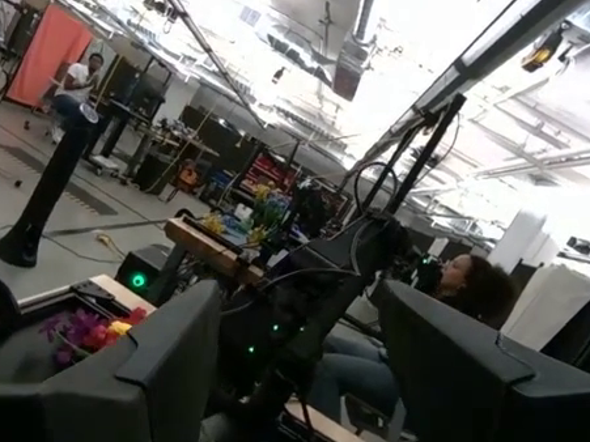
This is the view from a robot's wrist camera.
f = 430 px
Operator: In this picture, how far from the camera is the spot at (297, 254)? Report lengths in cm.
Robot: roughly 55.7 centimetres
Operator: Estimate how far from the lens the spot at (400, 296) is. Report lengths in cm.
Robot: roughly 9.4 centimetres
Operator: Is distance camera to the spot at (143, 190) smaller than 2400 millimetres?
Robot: no
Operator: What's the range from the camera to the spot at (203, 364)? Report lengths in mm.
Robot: roughly 84 millimetres
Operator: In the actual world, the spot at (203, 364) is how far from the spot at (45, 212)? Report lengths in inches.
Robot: roughly 108.2 inches
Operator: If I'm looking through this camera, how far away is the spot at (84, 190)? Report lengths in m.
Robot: roughly 4.388 metres
